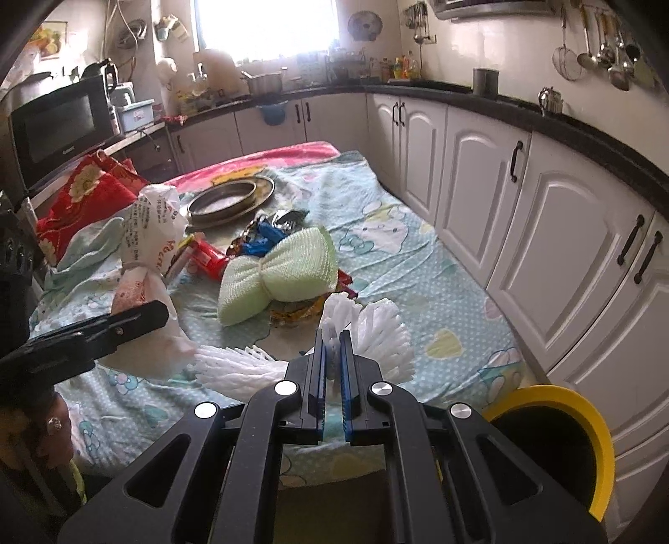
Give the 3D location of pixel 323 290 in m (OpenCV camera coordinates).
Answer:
(-0.007, 0.013, 0.217)

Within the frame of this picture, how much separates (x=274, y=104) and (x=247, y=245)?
1351 millimetres

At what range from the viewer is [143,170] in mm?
1183

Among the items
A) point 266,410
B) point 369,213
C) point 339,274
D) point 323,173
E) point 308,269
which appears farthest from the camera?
point 323,173

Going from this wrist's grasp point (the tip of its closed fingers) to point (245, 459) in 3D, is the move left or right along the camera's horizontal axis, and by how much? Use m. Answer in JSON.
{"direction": "left", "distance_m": 0.022}

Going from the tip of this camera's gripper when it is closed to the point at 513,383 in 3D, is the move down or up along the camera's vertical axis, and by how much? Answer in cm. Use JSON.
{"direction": "down", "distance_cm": 6.6}

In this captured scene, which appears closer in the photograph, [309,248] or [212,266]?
[309,248]

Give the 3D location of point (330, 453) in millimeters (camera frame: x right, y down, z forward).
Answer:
(-2, 127, 151)

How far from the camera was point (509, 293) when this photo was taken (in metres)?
0.697

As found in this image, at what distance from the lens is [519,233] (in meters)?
0.603

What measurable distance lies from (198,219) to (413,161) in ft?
3.512

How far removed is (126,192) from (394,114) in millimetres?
1232

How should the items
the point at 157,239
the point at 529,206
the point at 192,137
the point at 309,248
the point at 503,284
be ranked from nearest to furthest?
the point at 157,239 → the point at 309,248 → the point at 529,206 → the point at 503,284 → the point at 192,137

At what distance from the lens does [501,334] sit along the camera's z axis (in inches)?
8.23

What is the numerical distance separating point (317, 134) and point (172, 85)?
1250 mm

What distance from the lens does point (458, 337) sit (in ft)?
0.700

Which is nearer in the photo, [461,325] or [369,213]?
[461,325]

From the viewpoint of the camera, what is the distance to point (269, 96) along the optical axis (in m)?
1.229

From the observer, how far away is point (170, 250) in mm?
173

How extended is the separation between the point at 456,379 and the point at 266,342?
0.172 metres

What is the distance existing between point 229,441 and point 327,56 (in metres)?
2.232

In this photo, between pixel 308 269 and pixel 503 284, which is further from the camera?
pixel 503 284

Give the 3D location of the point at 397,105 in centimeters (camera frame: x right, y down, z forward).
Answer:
(32.6, -85.3, 105.9)

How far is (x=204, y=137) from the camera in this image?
126.7cm

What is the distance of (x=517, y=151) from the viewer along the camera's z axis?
19.96 inches

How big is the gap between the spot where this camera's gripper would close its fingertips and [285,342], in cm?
10.8

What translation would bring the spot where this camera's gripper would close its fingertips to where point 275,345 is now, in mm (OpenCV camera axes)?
(-52, 28, 95)
